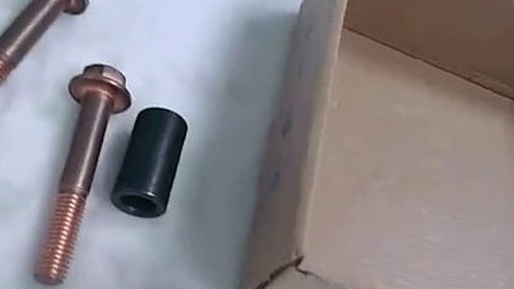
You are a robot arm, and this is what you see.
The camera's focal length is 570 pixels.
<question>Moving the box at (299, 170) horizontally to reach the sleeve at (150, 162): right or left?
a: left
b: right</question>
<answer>a</answer>
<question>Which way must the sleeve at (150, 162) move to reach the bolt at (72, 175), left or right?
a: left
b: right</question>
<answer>a</answer>
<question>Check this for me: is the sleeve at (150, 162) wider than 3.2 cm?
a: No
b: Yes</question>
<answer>a</answer>
